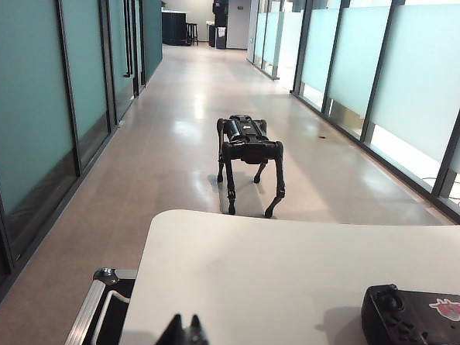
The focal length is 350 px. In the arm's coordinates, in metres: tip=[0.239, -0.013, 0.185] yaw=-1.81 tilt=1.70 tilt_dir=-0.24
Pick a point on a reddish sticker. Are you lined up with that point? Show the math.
Reddish sticker: at (448, 309)
Going straight down, the gripper lands: below the image
Error right in the image ≈ 0.270 m
Error up in the image ≈ 0.245 m
Image right, in the arm's axes = (cos(yaw), sin(yaw)) = (cos(-1.81), sin(-1.81)) = (-0.237, -0.972)
Image up, in the arm's axes = (-sin(yaw), cos(yaw)) = (0.972, -0.237)
Move = error right · image right + error up · image up = 0.270 · (-0.237, -0.972) + 0.245 · (0.972, -0.237) = (0.174, -0.321) m
Goal = tip + move = (0.239, -0.013) + (0.174, -0.321) = (0.413, -0.334) m
Length of the move = √(0.174² + (-0.321)²) = 0.365 m
Lined up (within 0.02 m)? 0.365 ≥ 0.02, so no
